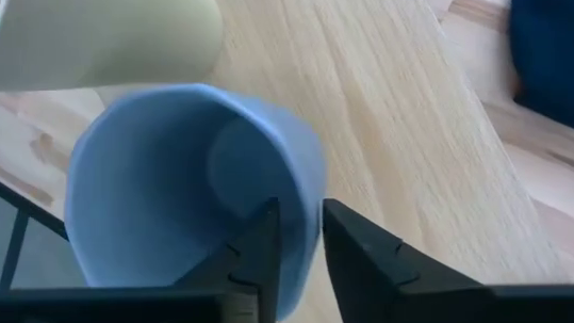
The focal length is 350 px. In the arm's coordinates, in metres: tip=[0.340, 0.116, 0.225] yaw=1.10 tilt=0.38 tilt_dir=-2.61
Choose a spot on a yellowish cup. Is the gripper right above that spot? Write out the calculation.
Yellowish cup: pixel (86, 16)
Spot straight below the gripper: (345, 164)
Gap right in the image ≈ -0.063 m
Gap up in the image ≈ 0.059 m
Image right, in the arm's axes = (cos(yaw), sin(yaw)) = (cos(1.10), sin(1.10)) = (0.454, 0.891)
Image up, in the arm's axes = (-sin(yaw), cos(yaw)) = (-0.891, 0.454)
Move = gap right * image right + gap up * image up = -0.063 * (0.454, 0.891) + 0.059 * (-0.891, 0.454) = (-0.081, -0.029) m
New position = tip + move = (0.340, 0.116) + (-0.081, -0.029) = (0.259, 0.087) m
Distance to move = sqrt((-0.081)^2 + (-0.029)^2) = 0.086 m
Lined up (within 0.02 m)? 0.086 >= 0.02, so no
